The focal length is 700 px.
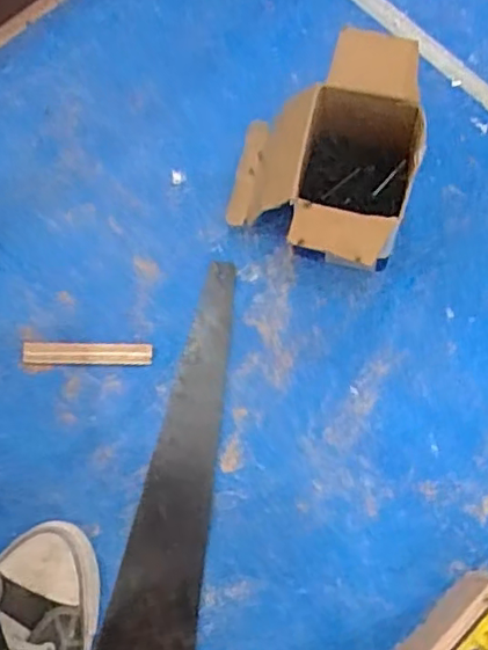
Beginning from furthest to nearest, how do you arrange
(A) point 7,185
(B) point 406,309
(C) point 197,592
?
(A) point 7,185 > (B) point 406,309 > (C) point 197,592

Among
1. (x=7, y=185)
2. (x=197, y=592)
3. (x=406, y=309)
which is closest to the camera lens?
(x=197, y=592)

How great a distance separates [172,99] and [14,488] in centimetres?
42.5

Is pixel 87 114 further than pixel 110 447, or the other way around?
pixel 87 114

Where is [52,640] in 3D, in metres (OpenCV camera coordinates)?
(-0.148, 0.245, 0.552)

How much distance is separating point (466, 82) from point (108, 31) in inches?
14.94

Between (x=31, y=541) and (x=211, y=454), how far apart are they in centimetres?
16.3

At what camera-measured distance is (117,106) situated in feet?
2.442

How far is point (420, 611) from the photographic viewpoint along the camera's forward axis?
575mm

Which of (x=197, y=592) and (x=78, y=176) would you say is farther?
(x=78, y=176)

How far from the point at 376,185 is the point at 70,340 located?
320mm

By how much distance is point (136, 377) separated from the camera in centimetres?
64.9

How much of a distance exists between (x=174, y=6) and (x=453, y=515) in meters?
0.598

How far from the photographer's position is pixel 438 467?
1.991ft

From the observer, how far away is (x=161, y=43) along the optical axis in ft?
2.510

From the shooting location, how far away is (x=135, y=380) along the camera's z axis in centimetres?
64.7

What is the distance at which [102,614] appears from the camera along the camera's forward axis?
586 millimetres

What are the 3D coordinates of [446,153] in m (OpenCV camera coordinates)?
(0.202, -0.170, 0.692)

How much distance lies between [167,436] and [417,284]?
270mm

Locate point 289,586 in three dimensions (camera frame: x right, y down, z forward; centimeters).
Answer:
(3.8, 21.9, 58.5)

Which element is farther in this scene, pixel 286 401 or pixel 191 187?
pixel 191 187

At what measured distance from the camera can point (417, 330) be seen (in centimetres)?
64.4

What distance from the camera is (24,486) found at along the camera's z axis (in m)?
0.621
